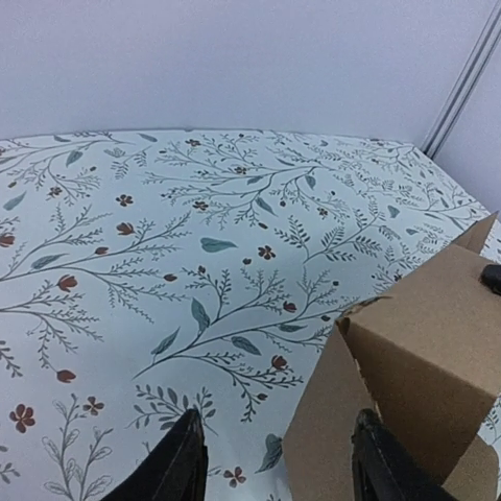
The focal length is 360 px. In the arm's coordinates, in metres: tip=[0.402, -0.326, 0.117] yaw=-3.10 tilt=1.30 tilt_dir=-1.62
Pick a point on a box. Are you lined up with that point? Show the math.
Box: pixel (424, 354)
Where the gripper would land if lowered vertically: (214, 487)
Gap right in the picture ≈ 0.040 m
Gap up in the picture ≈ 0.018 m
Picture right, in the arm's axes = (cos(yaw), sin(yaw)) = (cos(-3.10), sin(-3.10)) = (-0.999, -0.042)
Picture up, in the arm's axes = (-sin(yaw), cos(yaw)) = (0.042, -0.999)
Move = gap right × picture right + gap up × picture up = 0.040 × (-0.999, -0.042) + 0.018 × (0.042, -0.999) = (-0.039, -0.020) m
Target = tip + move = (0.402, -0.326) + (-0.039, -0.020) = (0.363, -0.346) m
Distance to move = √((-0.039)² + (-0.020)²) = 0.044 m
Lined up (within 0.02 m)? 0.044 ≥ 0.02, so no
